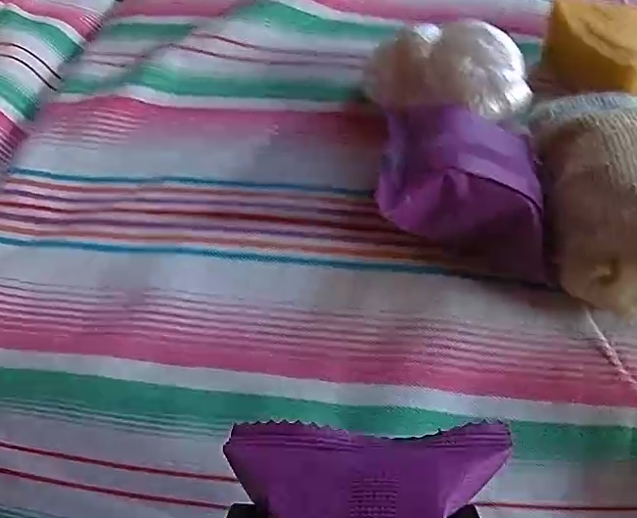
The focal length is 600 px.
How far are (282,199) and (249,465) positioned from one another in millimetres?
117

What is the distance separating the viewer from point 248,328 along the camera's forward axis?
179mm

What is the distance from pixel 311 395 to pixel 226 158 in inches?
3.81

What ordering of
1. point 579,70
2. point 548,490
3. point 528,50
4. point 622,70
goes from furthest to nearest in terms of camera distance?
point 528,50
point 579,70
point 622,70
point 548,490

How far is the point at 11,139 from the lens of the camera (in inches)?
9.62

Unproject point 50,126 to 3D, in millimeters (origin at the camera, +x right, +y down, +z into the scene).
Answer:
(-109, -57, 226)

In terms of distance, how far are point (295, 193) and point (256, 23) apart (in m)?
0.098

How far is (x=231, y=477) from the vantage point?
0.153 metres

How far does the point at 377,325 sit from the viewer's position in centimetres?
17.8

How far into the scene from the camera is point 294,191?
209 millimetres

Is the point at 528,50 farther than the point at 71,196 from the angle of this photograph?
Yes

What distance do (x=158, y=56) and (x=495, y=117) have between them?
0.472 feet

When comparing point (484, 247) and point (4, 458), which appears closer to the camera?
point (4, 458)

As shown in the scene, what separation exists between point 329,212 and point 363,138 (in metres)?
0.038

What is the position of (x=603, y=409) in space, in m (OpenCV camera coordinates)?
(0.085, 0.043, 0.161)

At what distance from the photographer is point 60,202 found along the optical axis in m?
0.209

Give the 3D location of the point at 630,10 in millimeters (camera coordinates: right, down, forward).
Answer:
(138, -120, 232)

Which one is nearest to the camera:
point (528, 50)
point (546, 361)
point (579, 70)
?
point (546, 361)

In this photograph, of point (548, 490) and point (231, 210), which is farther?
point (231, 210)

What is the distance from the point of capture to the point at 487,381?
168 millimetres

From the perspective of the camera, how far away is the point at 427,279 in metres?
0.187

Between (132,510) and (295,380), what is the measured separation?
0.059 meters

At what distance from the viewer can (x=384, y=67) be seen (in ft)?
0.717
